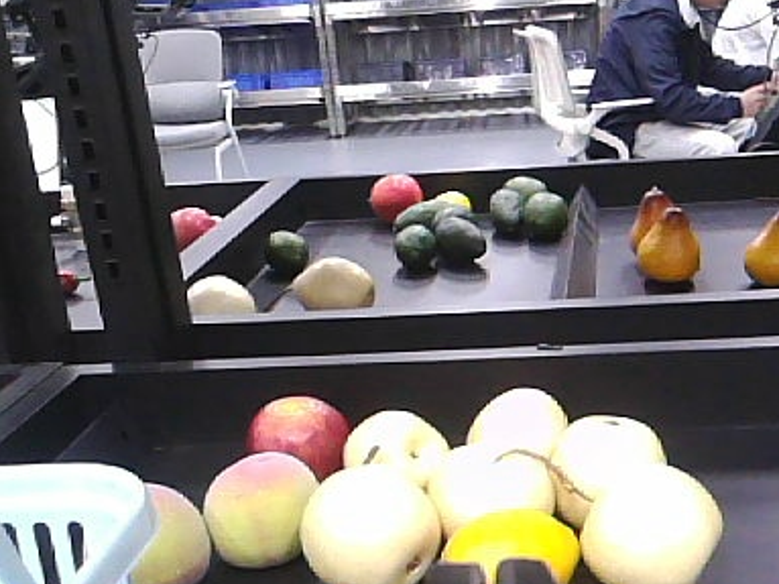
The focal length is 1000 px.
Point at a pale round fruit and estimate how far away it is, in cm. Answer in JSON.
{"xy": [651, 532], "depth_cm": 57.5}
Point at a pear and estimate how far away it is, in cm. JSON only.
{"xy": [777, 257], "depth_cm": 112.9}
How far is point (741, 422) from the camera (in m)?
0.826
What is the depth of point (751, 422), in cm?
82.6
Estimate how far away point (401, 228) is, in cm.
142.5
